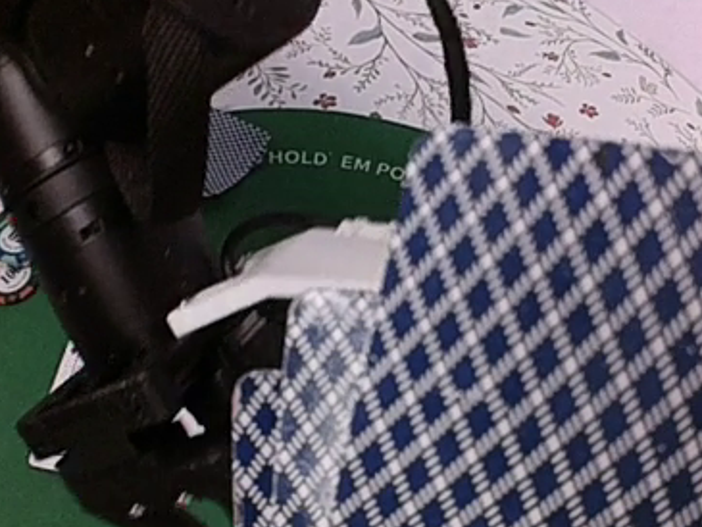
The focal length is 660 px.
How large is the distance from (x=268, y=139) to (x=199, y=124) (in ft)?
0.950

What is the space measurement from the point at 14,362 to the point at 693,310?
362mm

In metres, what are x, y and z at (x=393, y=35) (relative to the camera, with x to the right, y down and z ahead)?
(0.032, -0.190, 0.523)

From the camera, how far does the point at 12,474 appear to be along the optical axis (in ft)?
0.967

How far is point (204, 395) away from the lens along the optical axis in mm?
178

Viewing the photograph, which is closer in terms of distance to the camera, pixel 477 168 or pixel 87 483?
pixel 477 168

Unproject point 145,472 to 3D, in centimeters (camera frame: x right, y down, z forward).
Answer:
(-5.9, 5.7, 17.2)

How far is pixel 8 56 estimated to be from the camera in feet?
0.533

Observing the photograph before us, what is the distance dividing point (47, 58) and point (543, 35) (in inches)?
19.71

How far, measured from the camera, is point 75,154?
0.569 ft

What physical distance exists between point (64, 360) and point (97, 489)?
0.560 feet

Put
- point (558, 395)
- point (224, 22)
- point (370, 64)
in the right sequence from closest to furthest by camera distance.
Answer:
1. point (558, 395)
2. point (224, 22)
3. point (370, 64)

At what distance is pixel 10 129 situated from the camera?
170 millimetres

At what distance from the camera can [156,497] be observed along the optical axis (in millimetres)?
180

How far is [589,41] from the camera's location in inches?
21.94

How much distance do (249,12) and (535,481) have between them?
11.6 centimetres

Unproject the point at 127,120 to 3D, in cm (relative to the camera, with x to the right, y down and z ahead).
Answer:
(-5.3, -3.4, 14.7)

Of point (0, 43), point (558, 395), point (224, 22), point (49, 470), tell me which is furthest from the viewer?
point (49, 470)

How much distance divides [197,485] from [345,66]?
0.388 meters

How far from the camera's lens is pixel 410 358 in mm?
51

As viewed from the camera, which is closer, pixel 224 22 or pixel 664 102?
pixel 224 22

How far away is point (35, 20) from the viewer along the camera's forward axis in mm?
140

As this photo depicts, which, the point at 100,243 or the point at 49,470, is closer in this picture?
the point at 100,243
